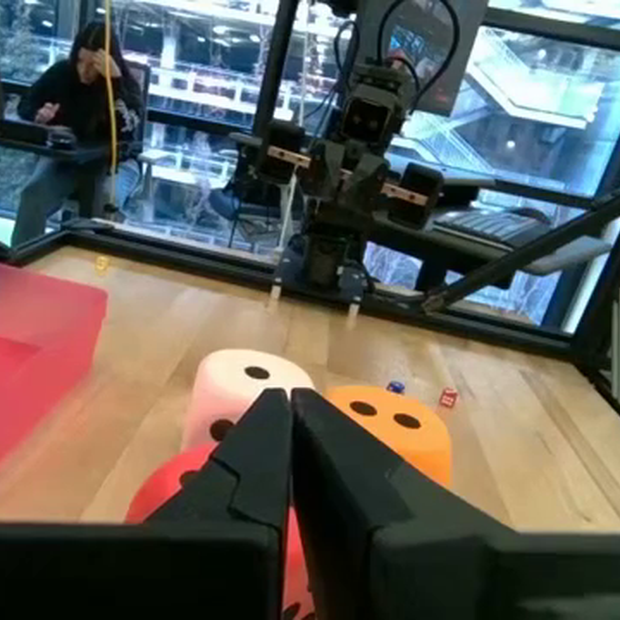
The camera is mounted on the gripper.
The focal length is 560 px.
Give me the depth of the pink die at <238, 372>. -> 35.8cm
